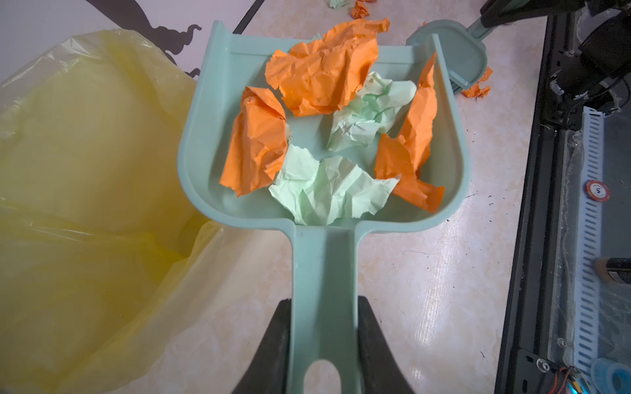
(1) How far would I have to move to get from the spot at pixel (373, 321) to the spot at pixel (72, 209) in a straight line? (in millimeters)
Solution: 314 mm
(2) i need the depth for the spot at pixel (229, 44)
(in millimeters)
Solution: 148 mm
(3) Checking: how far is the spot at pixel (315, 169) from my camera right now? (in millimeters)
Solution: 125 mm
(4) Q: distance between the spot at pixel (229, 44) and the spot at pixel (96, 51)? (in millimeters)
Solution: 140 mm
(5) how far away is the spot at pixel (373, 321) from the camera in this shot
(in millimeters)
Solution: 79 mm
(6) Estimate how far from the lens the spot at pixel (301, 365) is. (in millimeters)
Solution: 76 mm
